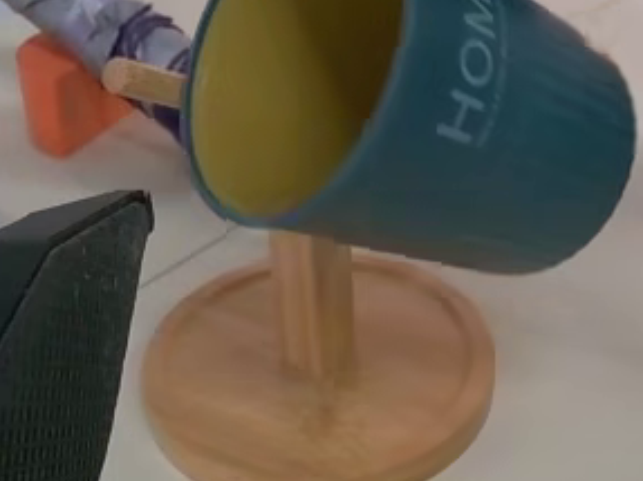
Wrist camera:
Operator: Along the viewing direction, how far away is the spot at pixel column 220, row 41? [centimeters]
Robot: 22 centimeters.
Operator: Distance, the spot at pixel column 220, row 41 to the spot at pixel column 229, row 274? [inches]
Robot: 6 inches.
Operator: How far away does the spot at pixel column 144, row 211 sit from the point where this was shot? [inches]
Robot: 4 inches.
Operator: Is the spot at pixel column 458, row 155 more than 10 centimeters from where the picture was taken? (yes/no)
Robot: Yes.
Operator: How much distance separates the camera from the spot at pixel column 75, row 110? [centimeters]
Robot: 48 centimeters.
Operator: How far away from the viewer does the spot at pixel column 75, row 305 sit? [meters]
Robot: 0.08 meters.
